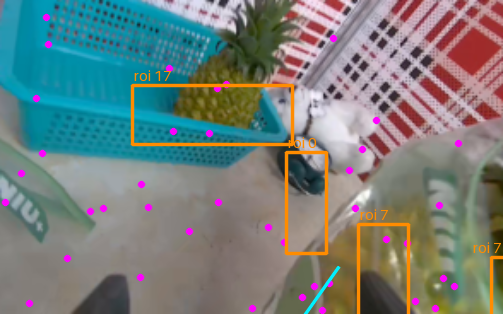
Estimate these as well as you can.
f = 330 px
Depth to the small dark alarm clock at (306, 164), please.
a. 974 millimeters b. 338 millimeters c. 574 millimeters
c.
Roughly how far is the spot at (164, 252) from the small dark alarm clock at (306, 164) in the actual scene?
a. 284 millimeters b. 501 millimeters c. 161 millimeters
a.
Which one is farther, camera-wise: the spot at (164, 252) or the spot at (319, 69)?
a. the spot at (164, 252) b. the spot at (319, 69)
b.
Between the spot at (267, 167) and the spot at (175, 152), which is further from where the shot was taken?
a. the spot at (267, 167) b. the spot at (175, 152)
a.
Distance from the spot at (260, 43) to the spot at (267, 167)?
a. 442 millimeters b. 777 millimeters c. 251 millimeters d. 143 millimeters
c.
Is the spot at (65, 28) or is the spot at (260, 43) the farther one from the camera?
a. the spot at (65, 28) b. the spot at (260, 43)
a.
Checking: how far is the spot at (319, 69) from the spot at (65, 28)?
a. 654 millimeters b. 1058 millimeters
a.
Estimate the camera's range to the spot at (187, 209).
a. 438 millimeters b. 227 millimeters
a.
